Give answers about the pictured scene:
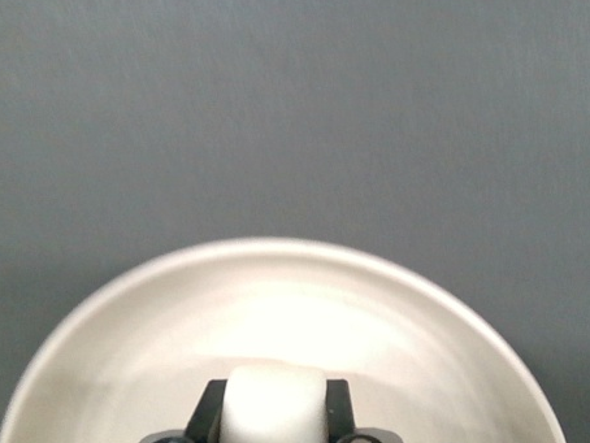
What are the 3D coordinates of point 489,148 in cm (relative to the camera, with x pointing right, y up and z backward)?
(6.6, 2.5, -17.0)

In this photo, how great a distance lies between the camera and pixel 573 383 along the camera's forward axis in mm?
172

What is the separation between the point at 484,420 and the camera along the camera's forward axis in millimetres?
168

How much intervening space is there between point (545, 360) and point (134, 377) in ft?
0.485

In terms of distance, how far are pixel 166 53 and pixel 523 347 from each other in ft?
0.531

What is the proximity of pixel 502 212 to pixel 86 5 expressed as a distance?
16.1 centimetres

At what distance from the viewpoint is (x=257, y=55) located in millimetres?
175

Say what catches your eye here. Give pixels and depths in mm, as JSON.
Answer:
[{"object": "off-white bun", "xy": [270, 433], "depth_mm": 128}]

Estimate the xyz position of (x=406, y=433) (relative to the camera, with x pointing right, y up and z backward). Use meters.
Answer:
(0.040, -0.076, -0.176)

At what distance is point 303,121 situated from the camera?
0.175 metres

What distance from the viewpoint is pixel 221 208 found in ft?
0.589

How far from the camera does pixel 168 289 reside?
174mm

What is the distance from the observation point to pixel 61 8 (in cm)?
18.1

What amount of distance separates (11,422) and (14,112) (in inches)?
4.28

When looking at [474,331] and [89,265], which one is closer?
[474,331]

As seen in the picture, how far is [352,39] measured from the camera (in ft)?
0.563
